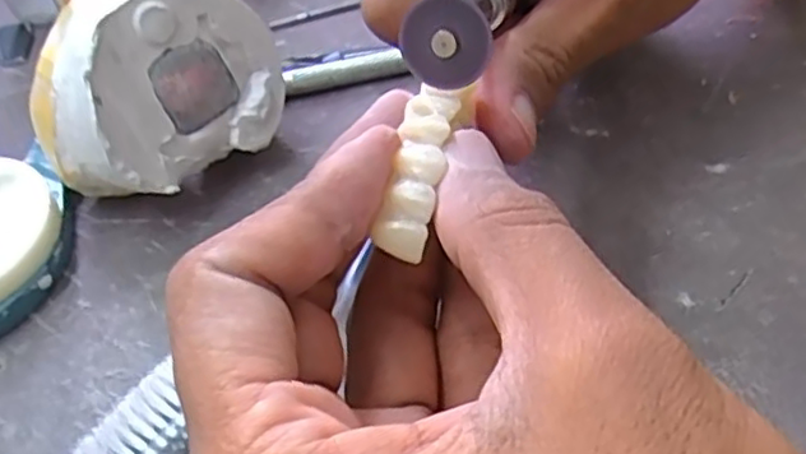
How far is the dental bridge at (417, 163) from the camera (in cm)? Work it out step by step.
Endpoints: (474, 83), (403, 262)
True size ~ 3.5 cm
Size in pixels = sqrt((474 - 403)**2 + (262 - 83)**2) = 193 px
Focal length ~ 780 px
Depth = focal length * true size / size in pixels = 780 * 3.5 / 193 = 14.1 cm
